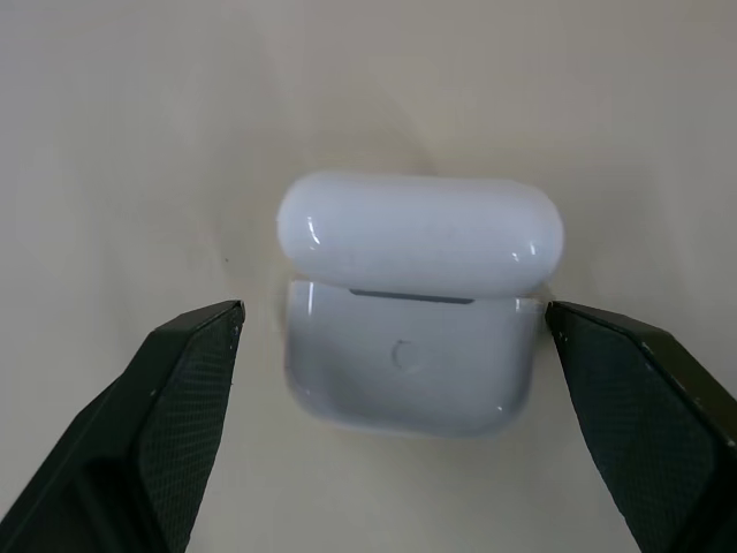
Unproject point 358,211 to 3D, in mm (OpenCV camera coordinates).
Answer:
(-1, -12, 82)

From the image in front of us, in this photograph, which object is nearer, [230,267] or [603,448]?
[603,448]

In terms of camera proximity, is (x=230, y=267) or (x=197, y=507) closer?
(x=197, y=507)

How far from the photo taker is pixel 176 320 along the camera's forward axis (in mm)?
81

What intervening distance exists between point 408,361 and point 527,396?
0.092 feet

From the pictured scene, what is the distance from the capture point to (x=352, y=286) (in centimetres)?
8.6

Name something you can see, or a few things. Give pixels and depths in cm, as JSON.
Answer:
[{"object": "glossy white rounded case", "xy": [415, 305], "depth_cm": 8.5}]

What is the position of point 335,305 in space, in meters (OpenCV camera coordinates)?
(-0.006, 0.006, 0.088)

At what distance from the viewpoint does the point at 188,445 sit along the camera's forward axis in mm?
69

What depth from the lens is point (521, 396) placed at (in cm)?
9.1

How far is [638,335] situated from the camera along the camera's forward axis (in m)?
0.071

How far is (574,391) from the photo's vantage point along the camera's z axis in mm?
91

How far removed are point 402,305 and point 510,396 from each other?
29 millimetres

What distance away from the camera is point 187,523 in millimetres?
70

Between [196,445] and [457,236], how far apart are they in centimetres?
5.6

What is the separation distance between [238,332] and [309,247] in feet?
0.085

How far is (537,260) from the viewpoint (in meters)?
0.080
